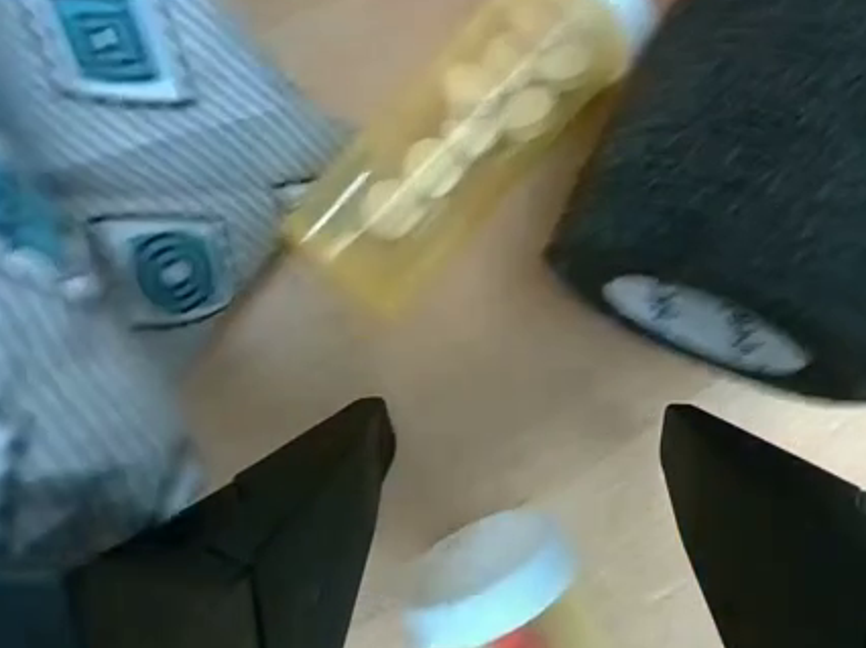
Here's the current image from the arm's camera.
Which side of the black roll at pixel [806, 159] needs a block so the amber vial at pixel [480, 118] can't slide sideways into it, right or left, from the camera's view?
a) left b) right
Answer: a)
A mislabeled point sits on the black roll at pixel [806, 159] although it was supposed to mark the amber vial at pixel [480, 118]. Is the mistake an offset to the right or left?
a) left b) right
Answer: b)
